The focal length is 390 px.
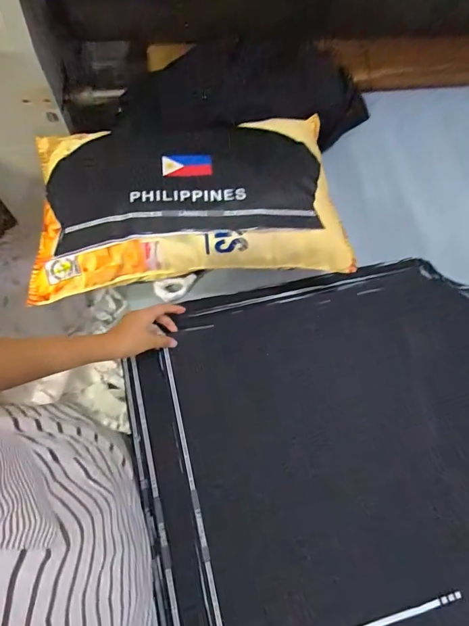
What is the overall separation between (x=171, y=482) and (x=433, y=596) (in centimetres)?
37.7

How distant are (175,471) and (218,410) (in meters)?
0.11

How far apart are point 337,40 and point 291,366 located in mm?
699

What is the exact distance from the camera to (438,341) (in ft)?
2.09

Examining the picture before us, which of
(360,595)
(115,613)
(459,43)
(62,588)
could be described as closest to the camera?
(62,588)

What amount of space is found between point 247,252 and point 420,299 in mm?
321

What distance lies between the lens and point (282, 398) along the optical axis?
2.017 feet

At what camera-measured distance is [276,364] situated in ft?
2.06

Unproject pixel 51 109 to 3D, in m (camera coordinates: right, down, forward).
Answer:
(-0.393, -0.436, 0.829)

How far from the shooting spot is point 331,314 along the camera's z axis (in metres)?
0.65

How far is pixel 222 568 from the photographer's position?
1.714 ft

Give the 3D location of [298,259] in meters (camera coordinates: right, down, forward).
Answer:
(0.100, -0.083, 0.609)

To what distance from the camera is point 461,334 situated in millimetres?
648

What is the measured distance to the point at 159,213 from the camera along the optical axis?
0.56 meters

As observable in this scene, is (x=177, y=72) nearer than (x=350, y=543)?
No

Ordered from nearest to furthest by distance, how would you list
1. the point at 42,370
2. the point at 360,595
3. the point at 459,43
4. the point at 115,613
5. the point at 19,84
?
the point at 115,613, the point at 42,370, the point at 360,595, the point at 19,84, the point at 459,43

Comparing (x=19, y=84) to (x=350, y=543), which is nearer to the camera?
(x=350, y=543)

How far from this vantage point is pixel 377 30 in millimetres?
803

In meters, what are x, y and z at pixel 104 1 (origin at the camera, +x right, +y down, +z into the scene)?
(-0.248, -0.593, 0.738)

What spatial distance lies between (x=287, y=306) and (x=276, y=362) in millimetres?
102

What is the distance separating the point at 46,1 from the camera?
29.13 inches

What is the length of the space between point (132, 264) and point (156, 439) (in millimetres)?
263

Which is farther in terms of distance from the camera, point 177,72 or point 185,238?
point 177,72
